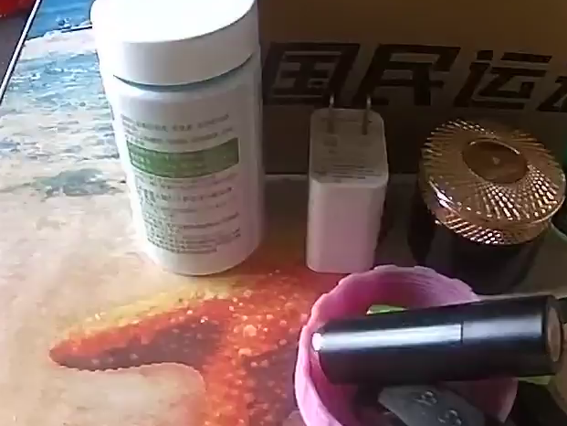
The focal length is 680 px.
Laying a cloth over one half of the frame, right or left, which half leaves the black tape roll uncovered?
Left
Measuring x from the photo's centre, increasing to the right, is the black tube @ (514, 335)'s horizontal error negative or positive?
Positive
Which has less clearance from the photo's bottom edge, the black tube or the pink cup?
The pink cup
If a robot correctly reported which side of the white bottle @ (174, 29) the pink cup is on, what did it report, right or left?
Right
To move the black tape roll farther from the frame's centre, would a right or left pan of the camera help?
Left
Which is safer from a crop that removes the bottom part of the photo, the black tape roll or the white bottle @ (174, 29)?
The white bottle
